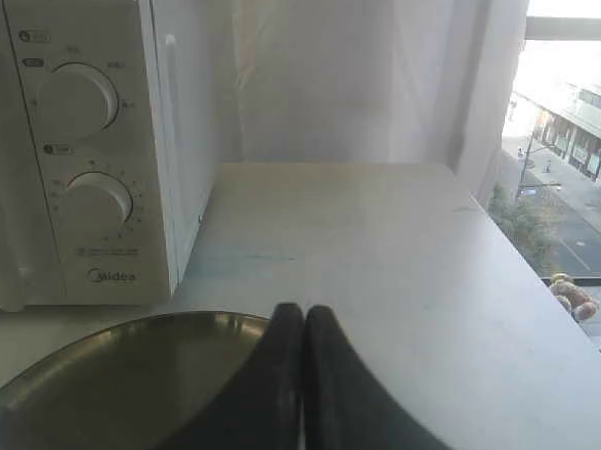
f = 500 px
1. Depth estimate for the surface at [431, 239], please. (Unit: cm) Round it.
57 centimeters
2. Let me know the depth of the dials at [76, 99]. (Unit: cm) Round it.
33 centimeters
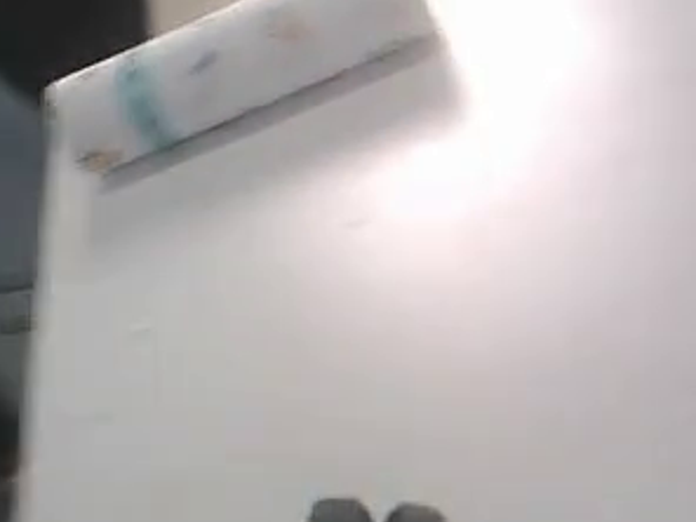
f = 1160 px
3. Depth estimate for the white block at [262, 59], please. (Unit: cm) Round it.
75 centimeters
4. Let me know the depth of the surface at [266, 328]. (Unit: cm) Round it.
61 centimeters
